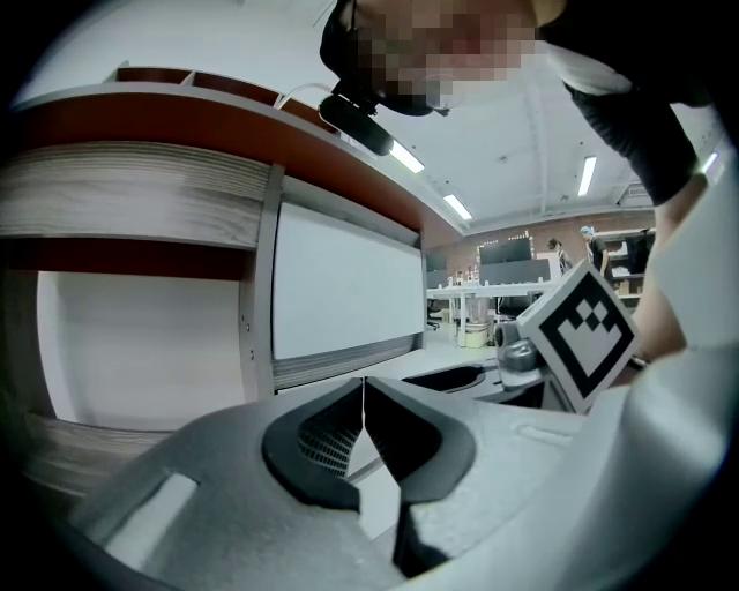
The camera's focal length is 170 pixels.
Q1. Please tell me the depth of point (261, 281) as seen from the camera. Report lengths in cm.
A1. 11

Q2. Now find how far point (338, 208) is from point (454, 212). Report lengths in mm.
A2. 4667

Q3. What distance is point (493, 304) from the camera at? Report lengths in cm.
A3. 208

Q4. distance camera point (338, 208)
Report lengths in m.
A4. 0.16

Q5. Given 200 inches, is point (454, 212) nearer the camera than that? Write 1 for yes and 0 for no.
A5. 1

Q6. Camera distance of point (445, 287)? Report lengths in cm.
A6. 224

